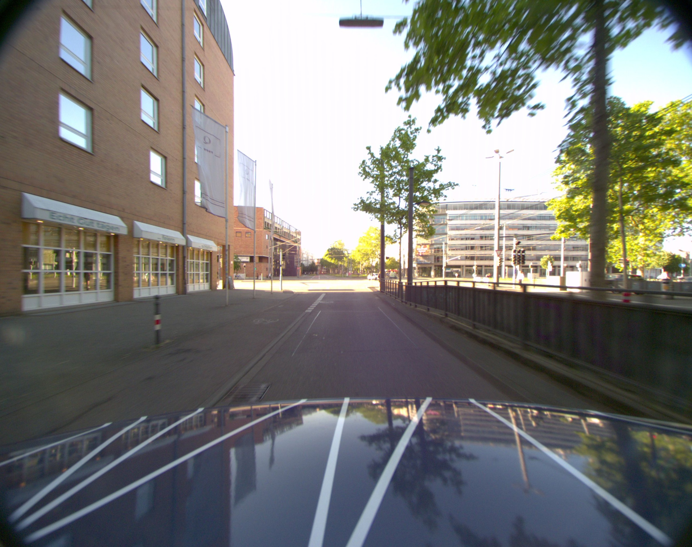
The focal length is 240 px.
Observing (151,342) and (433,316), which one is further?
(433,316)

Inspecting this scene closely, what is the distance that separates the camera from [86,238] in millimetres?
9564

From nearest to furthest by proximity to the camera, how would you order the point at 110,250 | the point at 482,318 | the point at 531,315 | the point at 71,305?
the point at 531,315 → the point at 482,318 → the point at 71,305 → the point at 110,250

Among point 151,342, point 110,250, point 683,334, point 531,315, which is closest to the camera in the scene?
point 531,315

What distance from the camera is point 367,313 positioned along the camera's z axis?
32.9ft

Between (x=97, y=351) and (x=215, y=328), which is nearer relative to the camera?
(x=97, y=351)

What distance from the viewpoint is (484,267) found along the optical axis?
78.6 meters

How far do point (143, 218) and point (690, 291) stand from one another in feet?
89.1

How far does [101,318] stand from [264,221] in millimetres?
65970

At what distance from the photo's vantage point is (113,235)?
9.95 metres

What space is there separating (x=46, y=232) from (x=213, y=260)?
398 inches

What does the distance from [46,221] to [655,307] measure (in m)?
23.1

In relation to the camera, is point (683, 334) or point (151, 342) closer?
point (151, 342)

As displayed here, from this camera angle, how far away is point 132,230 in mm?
11177

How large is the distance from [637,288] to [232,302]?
23.1 meters

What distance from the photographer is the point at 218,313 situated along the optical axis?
31.9 feet

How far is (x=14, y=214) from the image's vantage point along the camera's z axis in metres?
7.21

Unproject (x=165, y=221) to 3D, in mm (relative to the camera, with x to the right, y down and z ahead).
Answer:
(-9947, -2992, 13258)

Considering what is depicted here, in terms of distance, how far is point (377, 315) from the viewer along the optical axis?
31.5ft

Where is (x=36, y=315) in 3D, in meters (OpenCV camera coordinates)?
(-9.99, 1.27, 7.82)

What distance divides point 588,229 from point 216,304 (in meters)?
23.7

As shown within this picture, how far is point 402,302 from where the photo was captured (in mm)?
11156

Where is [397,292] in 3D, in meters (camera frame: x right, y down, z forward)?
(2.55, 0.85, 12.42)
